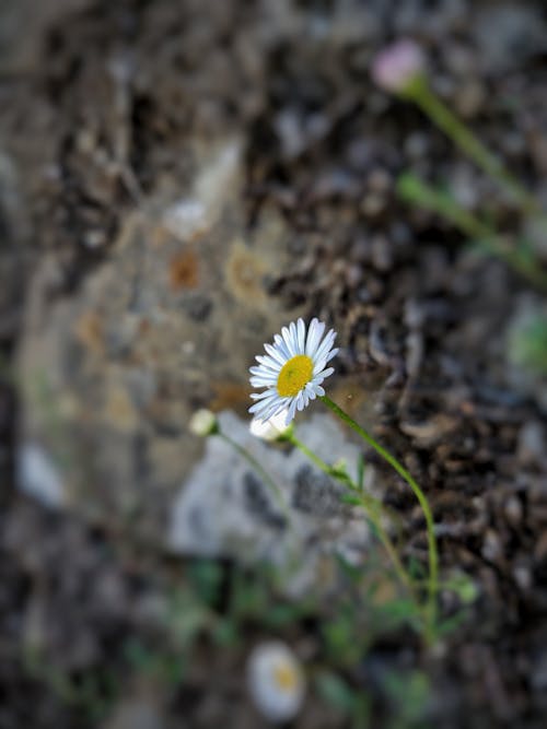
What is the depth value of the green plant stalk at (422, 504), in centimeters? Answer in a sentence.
It's roughly 20.5 centimetres from the lens.
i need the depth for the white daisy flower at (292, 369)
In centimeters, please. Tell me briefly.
Around 19.5 centimetres.
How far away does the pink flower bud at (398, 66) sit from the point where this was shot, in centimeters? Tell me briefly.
27.1 centimetres from the camera.
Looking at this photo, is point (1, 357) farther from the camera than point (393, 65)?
yes
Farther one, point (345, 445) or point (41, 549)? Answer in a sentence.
I'd go with point (41, 549).
